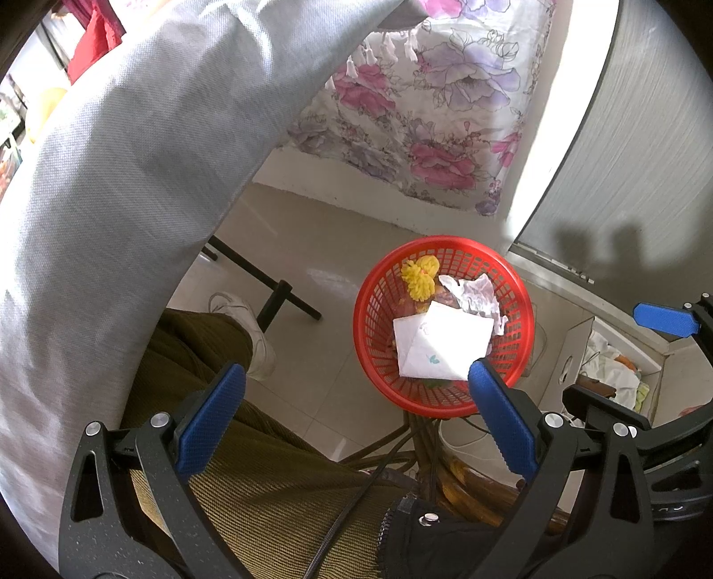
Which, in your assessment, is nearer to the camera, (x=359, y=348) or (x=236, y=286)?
(x=359, y=348)

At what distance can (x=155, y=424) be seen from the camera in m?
0.06

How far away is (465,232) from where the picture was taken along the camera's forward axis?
64.5 centimetres

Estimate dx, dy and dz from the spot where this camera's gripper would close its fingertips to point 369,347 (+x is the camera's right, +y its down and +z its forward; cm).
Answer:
(1.4, 3.6, 17.5)

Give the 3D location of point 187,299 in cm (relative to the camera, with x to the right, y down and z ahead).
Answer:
(-59.2, 5.3, 82.3)

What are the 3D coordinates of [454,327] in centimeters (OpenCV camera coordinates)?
(10.9, 4.7, 29.2)

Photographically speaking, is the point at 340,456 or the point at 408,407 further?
the point at 340,456

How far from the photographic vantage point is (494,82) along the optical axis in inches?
7.93

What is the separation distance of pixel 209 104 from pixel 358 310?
25.1 cm

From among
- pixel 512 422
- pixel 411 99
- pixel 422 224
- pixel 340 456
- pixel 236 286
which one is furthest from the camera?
pixel 236 286

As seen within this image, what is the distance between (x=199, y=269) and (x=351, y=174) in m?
0.62

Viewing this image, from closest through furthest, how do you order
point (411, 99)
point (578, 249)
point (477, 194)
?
1. point (411, 99)
2. point (477, 194)
3. point (578, 249)

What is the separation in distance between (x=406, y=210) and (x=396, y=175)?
0.773 ft

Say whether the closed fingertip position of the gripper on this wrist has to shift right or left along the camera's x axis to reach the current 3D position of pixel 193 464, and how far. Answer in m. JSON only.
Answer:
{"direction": "left", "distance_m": 0.048}

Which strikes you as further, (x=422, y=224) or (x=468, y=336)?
(x=422, y=224)

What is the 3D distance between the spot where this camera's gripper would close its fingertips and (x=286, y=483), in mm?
92

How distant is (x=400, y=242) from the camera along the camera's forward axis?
2.519 feet

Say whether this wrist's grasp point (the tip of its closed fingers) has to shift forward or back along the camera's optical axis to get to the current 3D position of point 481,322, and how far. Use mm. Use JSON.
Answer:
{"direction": "forward", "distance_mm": 158}

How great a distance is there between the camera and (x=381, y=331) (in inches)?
13.12

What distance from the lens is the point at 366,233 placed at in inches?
31.53

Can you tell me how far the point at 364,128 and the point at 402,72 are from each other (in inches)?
6.29

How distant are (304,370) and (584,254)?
773mm

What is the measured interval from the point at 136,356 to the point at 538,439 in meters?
0.16

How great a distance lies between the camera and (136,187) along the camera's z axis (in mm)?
68

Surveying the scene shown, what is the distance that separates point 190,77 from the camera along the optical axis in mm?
62

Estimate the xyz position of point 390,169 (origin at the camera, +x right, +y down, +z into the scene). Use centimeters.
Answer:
(5.9, -20.7, 46.0)

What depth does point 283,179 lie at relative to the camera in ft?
2.72
